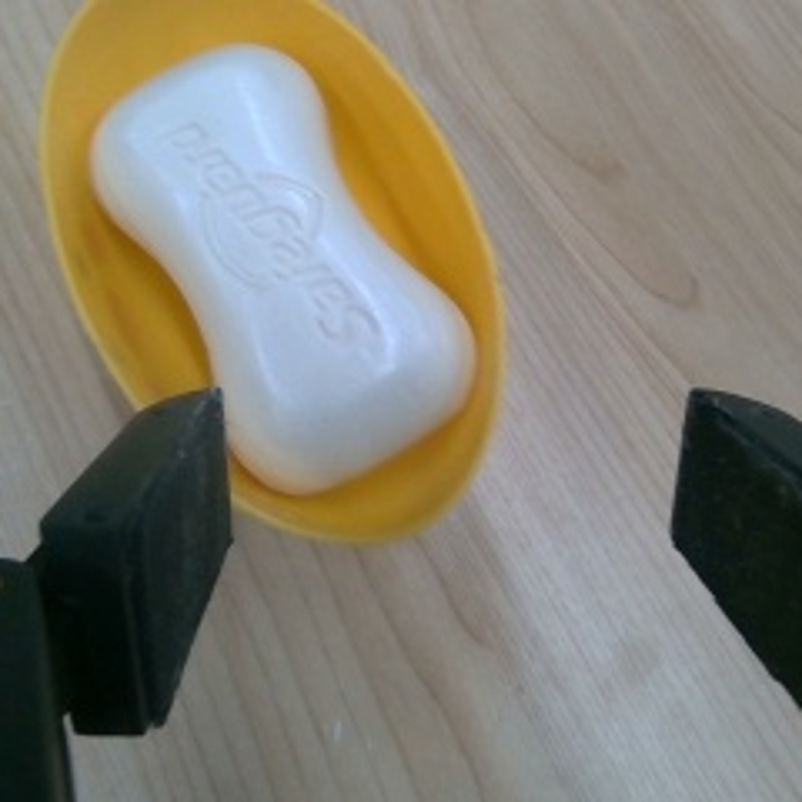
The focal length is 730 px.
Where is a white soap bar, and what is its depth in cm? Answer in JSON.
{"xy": [335, 335], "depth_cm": 13.0}
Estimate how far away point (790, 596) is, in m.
0.077
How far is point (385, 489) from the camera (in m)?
0.139
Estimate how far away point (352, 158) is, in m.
0.150
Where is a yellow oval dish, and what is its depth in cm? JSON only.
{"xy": [128, 38], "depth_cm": 15.0}
